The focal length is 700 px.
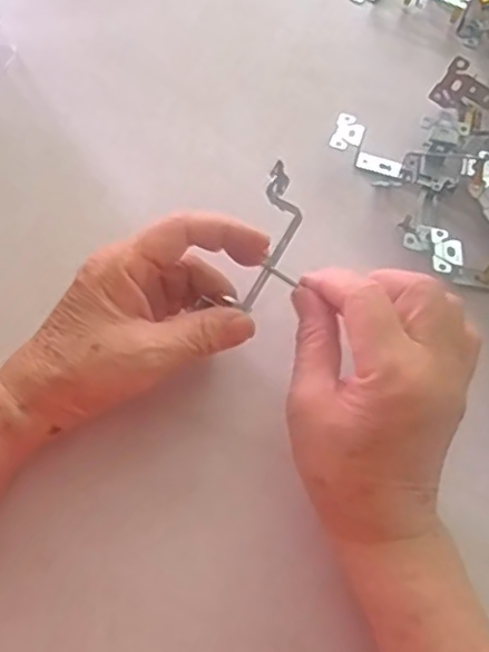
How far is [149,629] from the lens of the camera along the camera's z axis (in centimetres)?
36.2

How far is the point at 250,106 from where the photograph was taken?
0.497 metres

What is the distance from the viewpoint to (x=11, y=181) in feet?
1.522

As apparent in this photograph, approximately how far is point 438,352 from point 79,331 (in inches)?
6.83

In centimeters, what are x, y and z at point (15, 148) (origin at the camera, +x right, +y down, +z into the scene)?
(-16.0, -12.3, 47.3)

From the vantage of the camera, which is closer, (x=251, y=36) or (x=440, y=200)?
(x=440, y=200)

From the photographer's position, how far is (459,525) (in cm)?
38.6

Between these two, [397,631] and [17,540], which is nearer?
[397,631]

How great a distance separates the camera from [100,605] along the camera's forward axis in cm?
36.4

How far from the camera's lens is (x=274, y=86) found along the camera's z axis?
505mm

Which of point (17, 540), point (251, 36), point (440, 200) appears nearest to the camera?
point (17, 540)

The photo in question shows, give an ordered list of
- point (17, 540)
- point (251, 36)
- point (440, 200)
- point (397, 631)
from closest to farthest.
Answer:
point (397, 631)
point (17, 540)
point (440, 200)
point (251, 36)

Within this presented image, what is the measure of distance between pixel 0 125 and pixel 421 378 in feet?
1.119

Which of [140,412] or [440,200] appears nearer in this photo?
[140,412]

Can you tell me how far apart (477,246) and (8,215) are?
31.2 cm

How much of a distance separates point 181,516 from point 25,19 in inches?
15.15

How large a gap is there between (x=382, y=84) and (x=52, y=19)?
258mm

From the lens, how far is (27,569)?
1.199 ft

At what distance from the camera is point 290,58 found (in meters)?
0.514

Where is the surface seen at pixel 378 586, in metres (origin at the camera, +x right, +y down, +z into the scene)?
(0.059, 0.116, 0.322)

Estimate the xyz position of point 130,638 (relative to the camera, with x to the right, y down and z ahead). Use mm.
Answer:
(-57, 156, 360)

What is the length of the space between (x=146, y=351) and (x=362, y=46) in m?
0.321

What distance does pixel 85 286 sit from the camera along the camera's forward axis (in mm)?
348
